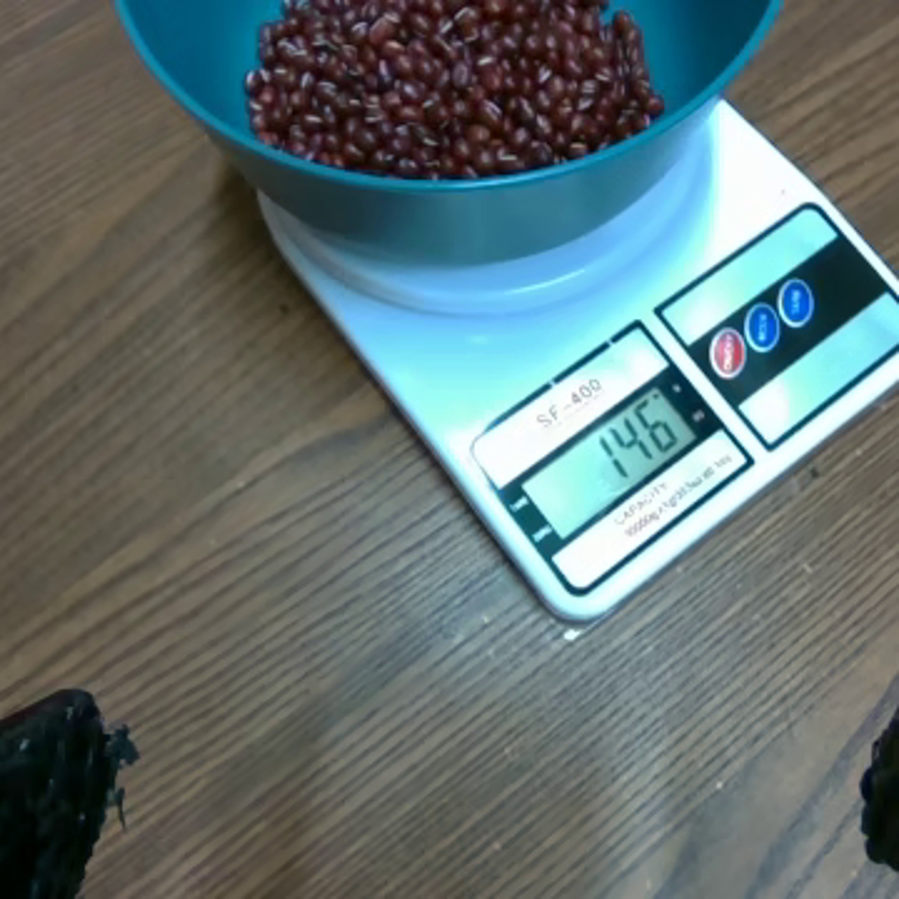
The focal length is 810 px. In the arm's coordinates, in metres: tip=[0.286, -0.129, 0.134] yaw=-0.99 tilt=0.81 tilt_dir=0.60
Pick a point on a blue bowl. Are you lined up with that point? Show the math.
Blue bowl: at (508, 216)
Where the gripper would land if lowered vertically: (511, 747)
Gap right in the image ≈ -0.001 m
Gap up in the image ≈ 0.114 m
Image right, in the arm's axes = (cos(yaw), sin(yaw)) = (cos(-0.99), sin(-0.99)) = (0.549, -0.836)
Image up, in the arm's axes = (-sin(yaw), cos(yaw)) = (0.836, 0.549)
Move = gap right * image right + gap up * image up = -0.001 * (0.549, -0.836) + 0.114 * (0.836, 0.549) = (0.095, 0.063) m
Target = tip + move = (0.286, -0.129) + (0.095, 0.063) = (0.381, -0.066) m
Distance to move = sqrt(0.095^2 + 0.063^2) = 0.114 m
Lined up (within 0.02 m)? 0.114 >= 0.02, so no
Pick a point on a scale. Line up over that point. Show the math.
Scale: at (673, 348)
Where the gripper would land if lowered vertically: (511, 747)
Gap right in the image ≈ 0.048 m
Gap up in the image ≈ 0.115 m
Image right, in the arm's axes = (cos(yaw), sin(yaw)) = (cos(-0.99), sin(-0.99)) = (0.549, -0.836)
Image up, in the arm's axes = (-sin(yaw), cos(yaw)) = (0.836, 0.549)
Move = gap right * image right + gap up * image up = 0.048 * (0.549, -0.836) + 0.115 * (0.836, 0.549) = (0.122, 0.023) m
Target = tip + move = (0.286, -0.129) + (0.122, 0.023) = (0.408, -0.106) m
Distance to move = sqrt(0.122^2 + 0.023^2) = 0.124 m
Lined up before moving (within 0.02 m)? 0.124 >= 0.02, so no
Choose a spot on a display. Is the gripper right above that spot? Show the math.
Display: at (640, 438)
Where the gripper would land if lowered vertically: (511, 747)
Gap right in the image ≈ 0.037 m
Gap up in the image ≈ 0.086 m
Image right, in the arm's axes = (cos(yaw), sin(yaw)) = (cos(-0.99), sin(-0.99)) = (0.549, -0.836)
Image up, in the arm's axes = (-sin(yaw), cos(yaw)) = (0.836, 0.549)
Move = gap right * image right + gap up * image up = 0.037 * (0.549, -0.836) + 0.086 * (0.836, 0.549) = (0.092, 0.016) m
Target = tip + move = (0.286, -0.129) + (0.092, 0.016) = (0.378, -0.113) m
Distance to move = sqrt(0.092^2 + 0.016^2) = 0.093 m
Lined up (within 0.02 m)? 0.093 >= 0.02, so no
